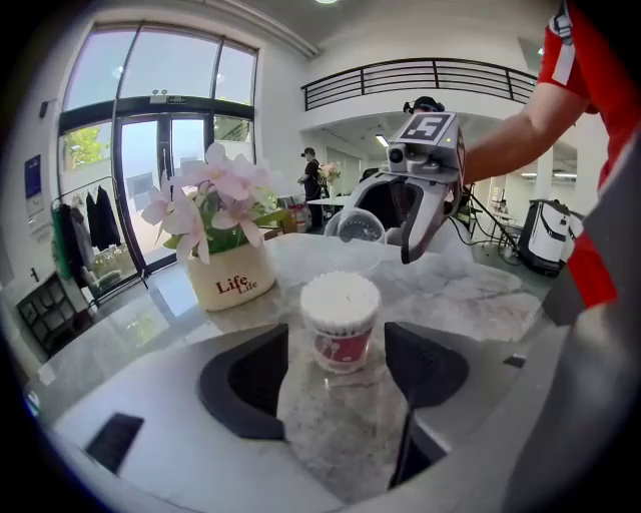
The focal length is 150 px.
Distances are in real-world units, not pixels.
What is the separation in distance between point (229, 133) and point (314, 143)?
2.096 m

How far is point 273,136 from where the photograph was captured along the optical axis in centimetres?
237.4

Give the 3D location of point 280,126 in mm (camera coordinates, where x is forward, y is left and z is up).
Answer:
(2407, 933, 2492)

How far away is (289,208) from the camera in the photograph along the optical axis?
107.00 inches

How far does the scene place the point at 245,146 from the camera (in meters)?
2.214

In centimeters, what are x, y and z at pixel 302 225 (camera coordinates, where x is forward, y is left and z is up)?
(302.1, 51.0, 54.0)

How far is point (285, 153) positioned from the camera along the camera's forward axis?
107.76 inches

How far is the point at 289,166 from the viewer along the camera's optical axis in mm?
2923

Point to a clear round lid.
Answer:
(360, 227)

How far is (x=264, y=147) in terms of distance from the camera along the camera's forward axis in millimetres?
2310

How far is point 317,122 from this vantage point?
2.597m

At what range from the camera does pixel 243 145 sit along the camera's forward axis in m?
2.178
